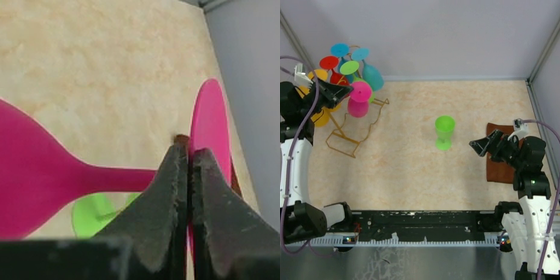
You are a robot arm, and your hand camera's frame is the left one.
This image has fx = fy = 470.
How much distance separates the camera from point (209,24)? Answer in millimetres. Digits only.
1082
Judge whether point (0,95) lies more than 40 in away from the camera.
no
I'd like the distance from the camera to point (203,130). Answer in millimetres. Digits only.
154
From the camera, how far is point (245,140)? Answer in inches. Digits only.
41.0
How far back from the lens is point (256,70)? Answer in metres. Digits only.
1.016
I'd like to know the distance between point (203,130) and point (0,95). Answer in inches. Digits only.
17.7
